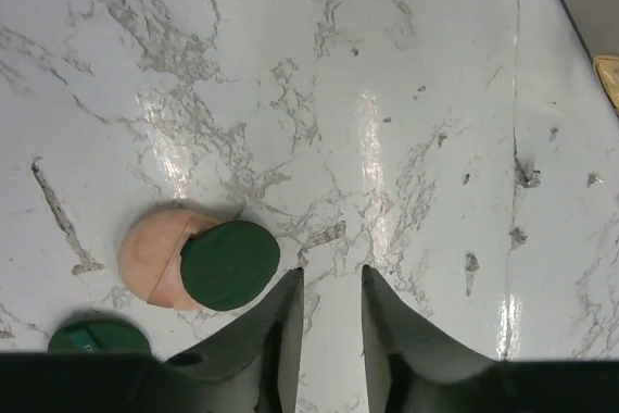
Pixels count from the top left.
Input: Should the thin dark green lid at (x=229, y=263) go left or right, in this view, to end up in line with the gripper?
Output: Right
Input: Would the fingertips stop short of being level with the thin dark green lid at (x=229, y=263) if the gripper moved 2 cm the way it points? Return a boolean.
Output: True
